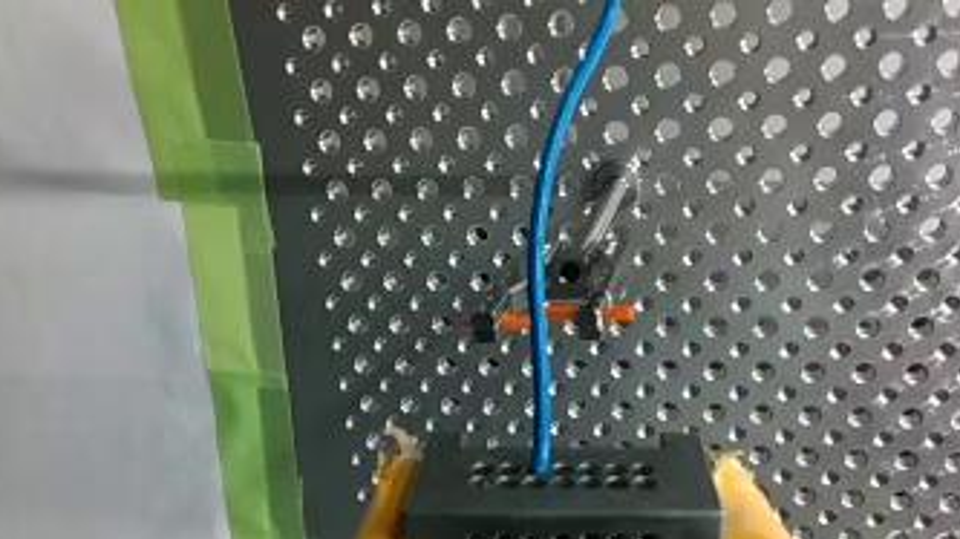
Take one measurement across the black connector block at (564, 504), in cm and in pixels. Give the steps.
True size: about 4.0 cm
Edges: (405, 504), (716, 504)
Size in pixels = 716 - 405 = 311 px
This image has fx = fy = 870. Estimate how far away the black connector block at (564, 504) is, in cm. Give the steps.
Depth = focal length * true size / size in pixels = 870 * 4.0 / 311 = 11.2 cm
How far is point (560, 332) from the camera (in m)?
0.38
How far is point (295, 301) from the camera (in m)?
0.40
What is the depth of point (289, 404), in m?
0.42
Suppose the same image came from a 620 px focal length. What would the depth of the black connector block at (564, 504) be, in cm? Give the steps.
Depth = focal length * true size / size in pixels = 620 * 4.0 / 311 = 8.0 cm
